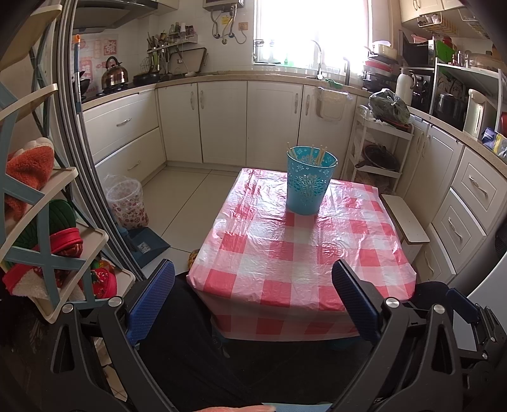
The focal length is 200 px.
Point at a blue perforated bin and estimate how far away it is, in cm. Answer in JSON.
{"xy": [309, 180], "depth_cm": 45.6}
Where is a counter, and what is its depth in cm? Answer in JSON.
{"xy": [301, 254], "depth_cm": 42.1}
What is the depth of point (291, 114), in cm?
118.8
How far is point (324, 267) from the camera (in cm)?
38.9
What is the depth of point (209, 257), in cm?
39.8
